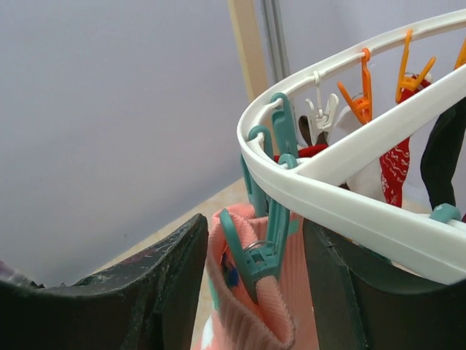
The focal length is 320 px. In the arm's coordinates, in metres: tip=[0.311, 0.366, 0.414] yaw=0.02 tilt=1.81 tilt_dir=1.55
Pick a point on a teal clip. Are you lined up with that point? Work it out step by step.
Teal clip: pixel (277, 219)
Where the gripper would land if it went straight down: (260, 234)
Gap right in the image ~ 0.010 m
Gap up in the image ~ 0.004 m
Image right, in the arm's axes = (cos(yaw), sin(yaw)) = (cos(0.02), sin(0.02)) = (1.000, 0.020)
Image up, in the arm's axes = (-sin(yaw), cos(yaw)) = (-0.020, 1.000)
Move = gap right * image right + gap up * image up = 0.010 * (1.000, 0.020) + 0.004 * (-0.020, 1.000) = (0.010, 0.004) m
Target = tip + move = (0.311, 0.366) + (0.010, 0.004) = (0.321, 0.370) m
Distance to move = sqrt(0.010**2 + 0.004**2) = 0.011 m
Lined up (within 0.02 m)? 0.011 < 0.02, so yes
